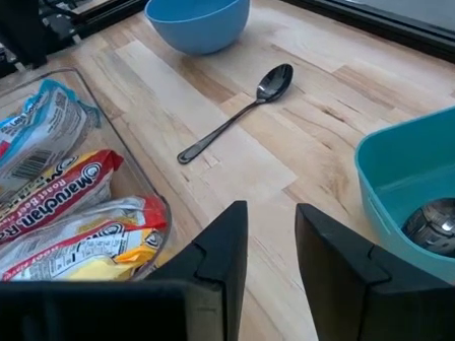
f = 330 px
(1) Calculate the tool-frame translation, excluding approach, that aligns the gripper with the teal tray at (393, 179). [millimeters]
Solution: 115 mm to the right, 55 mm down
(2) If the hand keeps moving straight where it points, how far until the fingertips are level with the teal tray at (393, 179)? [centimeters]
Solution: Approx. 15.3 cm
